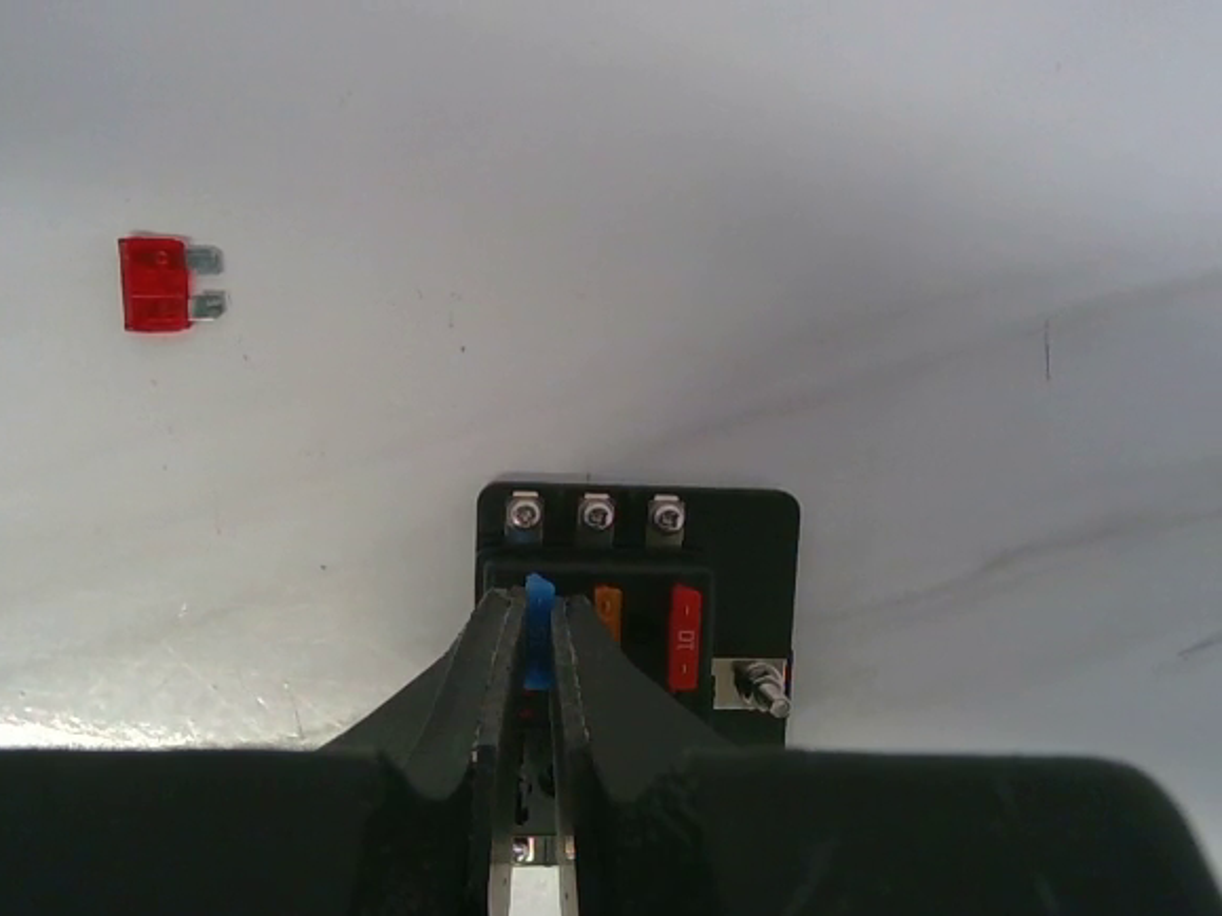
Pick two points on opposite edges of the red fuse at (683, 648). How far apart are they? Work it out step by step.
True span: about 2.1 cm
Edges: (682, 691), (686, 588)
Span in the image = sqrt((686 - 682)^2 + (691 - 588)^2) = 103 px
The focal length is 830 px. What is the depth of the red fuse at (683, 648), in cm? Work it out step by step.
Depth = focal length * true span / span in the image = 830 * 2.1 / 103 = 16.9 cm
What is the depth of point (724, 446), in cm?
18.6
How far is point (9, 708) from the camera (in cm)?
17.8
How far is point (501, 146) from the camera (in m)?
0.17
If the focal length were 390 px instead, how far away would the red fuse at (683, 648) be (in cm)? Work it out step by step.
Depth = focal length * true span / span in the image = 390 * 2.1 / 103 = 8.0 cm
